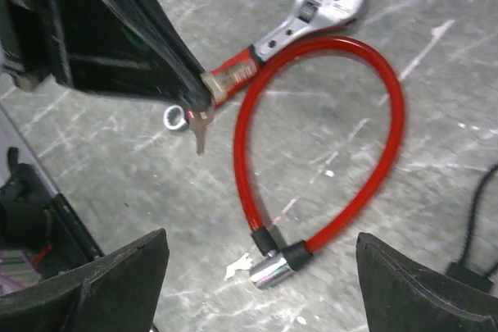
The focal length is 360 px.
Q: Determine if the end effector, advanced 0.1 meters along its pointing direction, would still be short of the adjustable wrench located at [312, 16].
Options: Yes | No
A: Yes
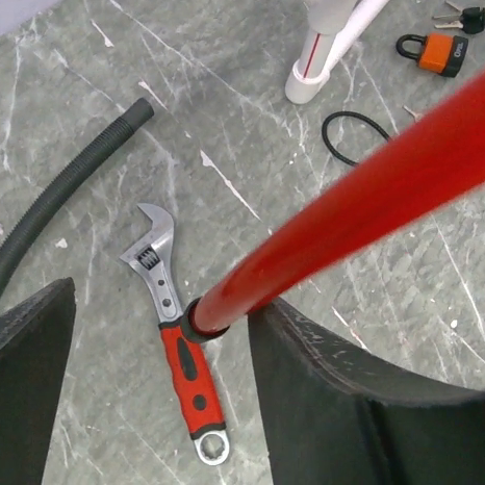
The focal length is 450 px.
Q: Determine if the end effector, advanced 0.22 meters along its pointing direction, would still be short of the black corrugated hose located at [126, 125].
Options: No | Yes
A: Yes
